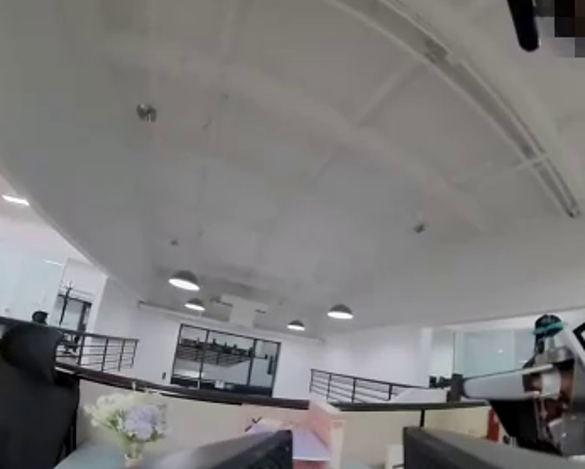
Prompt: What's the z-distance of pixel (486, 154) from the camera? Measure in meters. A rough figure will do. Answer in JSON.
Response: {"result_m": 2.44}

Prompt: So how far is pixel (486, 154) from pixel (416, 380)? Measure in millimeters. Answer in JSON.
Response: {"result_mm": 4213}

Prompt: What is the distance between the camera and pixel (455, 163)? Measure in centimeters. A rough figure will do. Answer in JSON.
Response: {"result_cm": 270}

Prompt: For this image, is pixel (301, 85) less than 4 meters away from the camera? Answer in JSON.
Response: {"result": true}

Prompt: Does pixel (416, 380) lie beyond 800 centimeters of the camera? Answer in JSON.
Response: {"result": false}

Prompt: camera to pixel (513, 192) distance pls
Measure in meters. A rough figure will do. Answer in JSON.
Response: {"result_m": 2.64}

